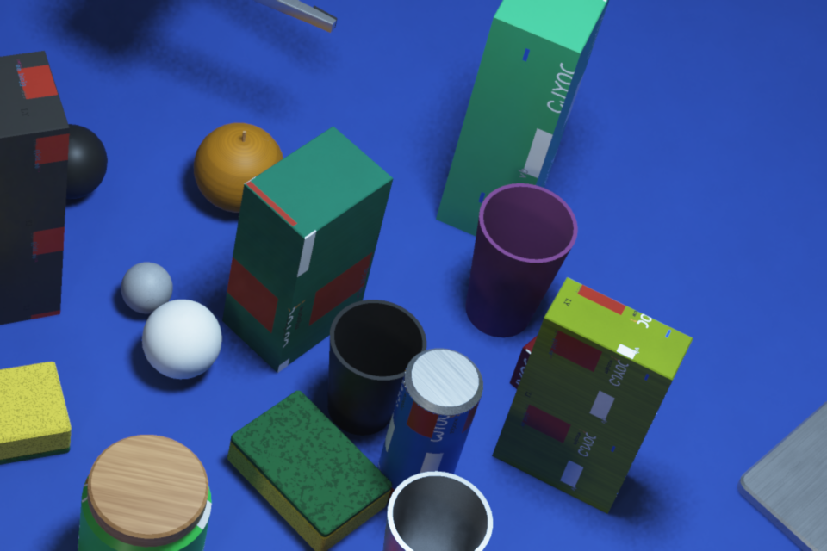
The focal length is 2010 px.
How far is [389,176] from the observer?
138.3cm

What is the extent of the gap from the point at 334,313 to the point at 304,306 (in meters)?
0.06

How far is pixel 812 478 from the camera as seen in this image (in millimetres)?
1476

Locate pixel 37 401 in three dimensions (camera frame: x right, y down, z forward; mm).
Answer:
(-259, 87, 1382)

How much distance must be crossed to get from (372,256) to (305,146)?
0.11 m

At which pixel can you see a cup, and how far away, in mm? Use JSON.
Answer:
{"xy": [374, 352], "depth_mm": 1448}

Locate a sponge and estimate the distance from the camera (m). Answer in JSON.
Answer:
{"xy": [308, 471], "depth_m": 1.386}

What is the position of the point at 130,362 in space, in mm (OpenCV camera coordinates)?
(-205, 63, 1451)

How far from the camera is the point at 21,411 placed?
54.14 inches

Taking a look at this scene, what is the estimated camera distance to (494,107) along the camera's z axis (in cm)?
146.2

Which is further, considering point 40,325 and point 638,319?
point 40,325

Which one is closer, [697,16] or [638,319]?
[638,319]

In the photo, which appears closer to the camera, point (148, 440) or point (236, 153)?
point (148, 440)

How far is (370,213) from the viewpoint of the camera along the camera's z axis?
139.6 centimetres

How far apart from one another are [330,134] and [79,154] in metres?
0.21

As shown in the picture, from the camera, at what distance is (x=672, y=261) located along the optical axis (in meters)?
1.59

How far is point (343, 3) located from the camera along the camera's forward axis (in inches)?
67.04

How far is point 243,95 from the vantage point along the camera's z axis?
1623mm

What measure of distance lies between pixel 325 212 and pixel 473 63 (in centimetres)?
37.5
